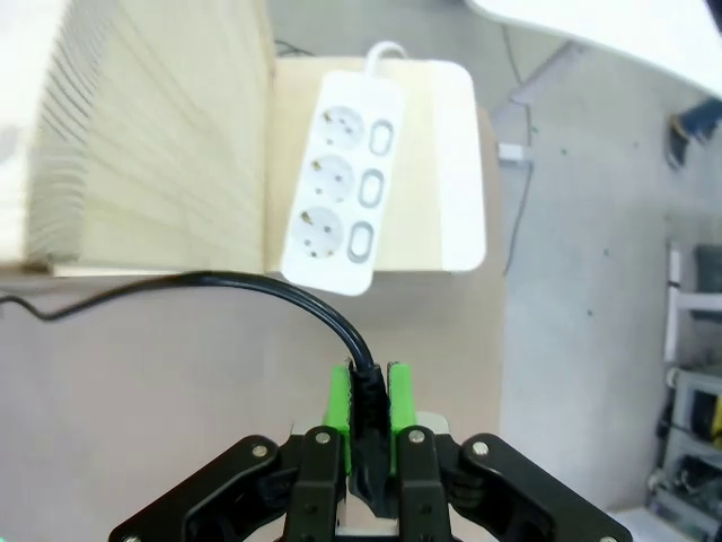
Q1. Is the point at column 53, row 489 in front of the point at column 677, row 340, as seen from the camera?
A1. yes

Q2. Is the point at column 676, row 481 in front of the point at column 208, row 332, as seen from the camera?
A2. no

Q3. Is the point at column 659, row 183 in front of the point at column 465, row 366, as seen from the camera?
A3. no

Q4. Work out how far the point at column 474, row 72 is from the camera's viewpoint.
A4. about 130 cm

Q5. If you measured straight from the point at column 53, row 489 to the point at column 659, row 183 with a ruler, what would you get?
A5. about 212 cm

